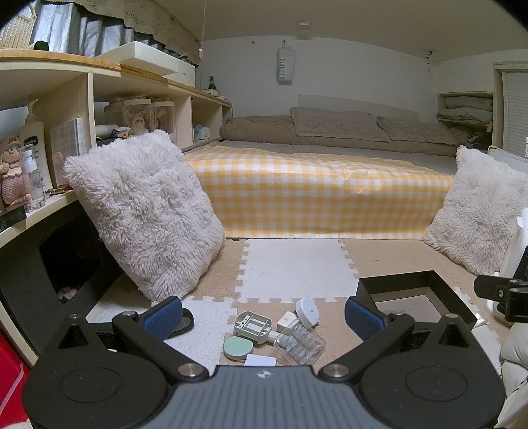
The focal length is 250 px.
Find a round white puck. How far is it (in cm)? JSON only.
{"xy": [307, 308], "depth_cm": 43.9}
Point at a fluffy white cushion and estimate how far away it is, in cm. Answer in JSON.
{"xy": [145, 214], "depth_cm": 43.4}
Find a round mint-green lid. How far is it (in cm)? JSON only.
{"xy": [238, 348], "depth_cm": 38.2}
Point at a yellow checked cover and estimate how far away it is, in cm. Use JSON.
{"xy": [316, 191], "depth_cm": 67.2}
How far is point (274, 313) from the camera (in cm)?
47.9
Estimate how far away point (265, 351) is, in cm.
39.0
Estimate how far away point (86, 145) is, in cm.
40.1
